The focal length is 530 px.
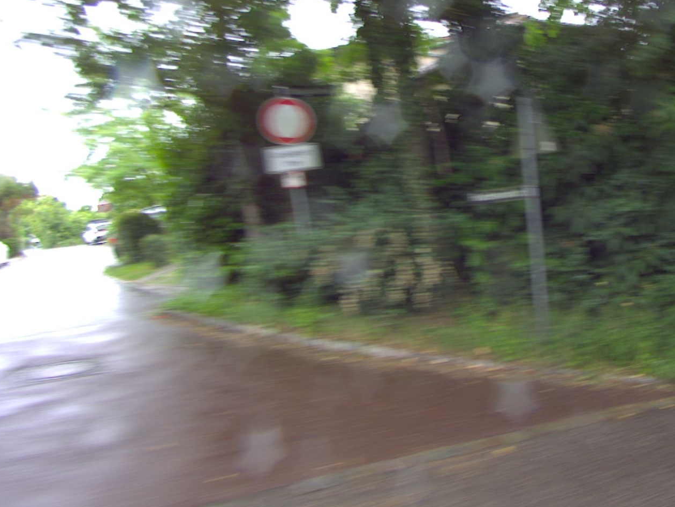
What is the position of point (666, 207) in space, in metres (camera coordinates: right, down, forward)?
(4.16, -0.56, 6.20)

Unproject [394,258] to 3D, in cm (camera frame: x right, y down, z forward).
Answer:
(72, 6, 654)

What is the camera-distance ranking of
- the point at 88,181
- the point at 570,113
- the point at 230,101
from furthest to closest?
1. the point at 88,181
2. the point at 230,101
3. the point at 570,113

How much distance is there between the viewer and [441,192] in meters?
7.50

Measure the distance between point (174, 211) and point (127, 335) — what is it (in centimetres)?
307

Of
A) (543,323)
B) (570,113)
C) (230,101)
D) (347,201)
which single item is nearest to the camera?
(543,323)

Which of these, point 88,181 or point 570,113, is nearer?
point 570,113

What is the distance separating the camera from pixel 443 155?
23.8 ft

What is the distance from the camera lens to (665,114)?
5.20m

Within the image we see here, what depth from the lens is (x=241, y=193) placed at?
8.80 m

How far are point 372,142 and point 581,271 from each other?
11.1 ft

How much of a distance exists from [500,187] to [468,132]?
999 mm

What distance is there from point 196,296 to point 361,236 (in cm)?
308

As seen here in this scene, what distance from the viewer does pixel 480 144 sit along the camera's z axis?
22.8 feet

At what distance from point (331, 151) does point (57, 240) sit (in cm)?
5527

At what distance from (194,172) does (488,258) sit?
16.2 ft

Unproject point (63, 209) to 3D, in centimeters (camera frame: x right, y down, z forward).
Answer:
(-2764, -440, 5796)

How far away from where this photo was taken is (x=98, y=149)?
51.9 feet

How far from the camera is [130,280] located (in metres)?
12.6

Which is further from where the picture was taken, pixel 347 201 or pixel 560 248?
pixel 347 201

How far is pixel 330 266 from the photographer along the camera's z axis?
22.7ft

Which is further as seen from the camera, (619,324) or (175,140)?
(175,140)

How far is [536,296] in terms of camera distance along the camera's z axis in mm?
5836
